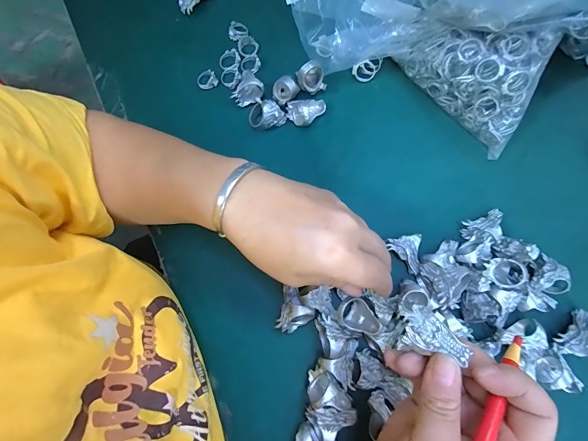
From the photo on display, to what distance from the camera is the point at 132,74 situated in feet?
1.278

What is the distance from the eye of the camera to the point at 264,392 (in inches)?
11.35

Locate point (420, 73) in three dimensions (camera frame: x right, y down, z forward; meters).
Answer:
(0.126, -0.146, 0.328)

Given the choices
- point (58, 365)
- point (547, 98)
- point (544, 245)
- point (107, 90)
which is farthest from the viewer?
point (107, 90)

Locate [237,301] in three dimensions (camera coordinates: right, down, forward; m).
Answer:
(-0.049, 0.071, 0.297)

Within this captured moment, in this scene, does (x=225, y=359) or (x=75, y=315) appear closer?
(x=75, y=315)

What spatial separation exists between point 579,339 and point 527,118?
0.213 meters

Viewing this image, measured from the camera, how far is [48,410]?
146 mm

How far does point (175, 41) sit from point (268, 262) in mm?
319

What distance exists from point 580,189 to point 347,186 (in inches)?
8.77

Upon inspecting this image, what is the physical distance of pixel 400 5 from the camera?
0.325 m

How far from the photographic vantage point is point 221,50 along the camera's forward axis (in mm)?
375

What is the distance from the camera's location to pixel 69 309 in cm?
17.8

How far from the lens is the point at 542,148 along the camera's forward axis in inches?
12.85

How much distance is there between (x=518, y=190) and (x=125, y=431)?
0.365 m

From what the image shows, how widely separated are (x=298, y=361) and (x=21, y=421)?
19.4 cm

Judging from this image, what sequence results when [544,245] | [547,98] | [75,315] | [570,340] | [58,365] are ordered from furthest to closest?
[547,98] → [544,245] → [570,340] → [75,315] → [58,365]

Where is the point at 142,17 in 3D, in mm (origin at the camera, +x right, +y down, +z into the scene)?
(-178, -240, 402)

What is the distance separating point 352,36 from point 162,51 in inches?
8.60

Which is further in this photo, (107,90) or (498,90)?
(107,90)

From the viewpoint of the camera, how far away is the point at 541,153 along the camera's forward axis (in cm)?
32.5

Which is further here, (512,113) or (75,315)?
(512,113)

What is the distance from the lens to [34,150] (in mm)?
190
